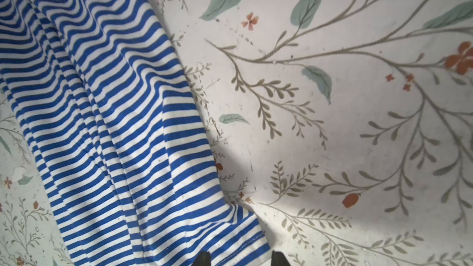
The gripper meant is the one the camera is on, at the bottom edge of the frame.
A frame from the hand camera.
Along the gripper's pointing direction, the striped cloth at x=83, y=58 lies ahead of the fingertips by 4.6 inches.
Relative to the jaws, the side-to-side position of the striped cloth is 5.5 inches left.
